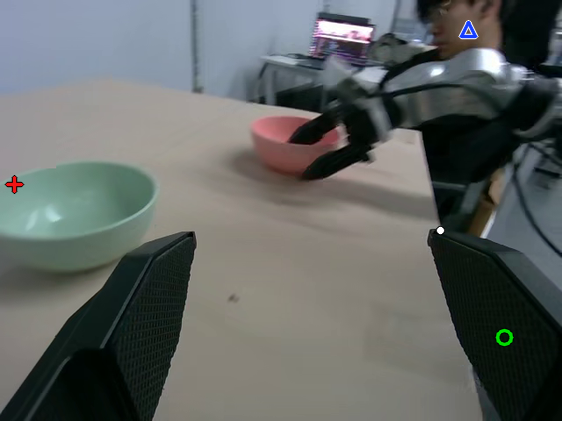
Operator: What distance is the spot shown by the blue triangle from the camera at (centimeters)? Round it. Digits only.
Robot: 83
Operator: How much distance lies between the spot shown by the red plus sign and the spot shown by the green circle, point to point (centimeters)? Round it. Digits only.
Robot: 36
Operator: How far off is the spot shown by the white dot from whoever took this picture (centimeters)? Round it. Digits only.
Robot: 10
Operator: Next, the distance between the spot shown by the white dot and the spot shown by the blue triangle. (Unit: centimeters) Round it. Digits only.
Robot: 95
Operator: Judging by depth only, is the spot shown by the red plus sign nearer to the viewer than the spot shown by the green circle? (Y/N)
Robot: N
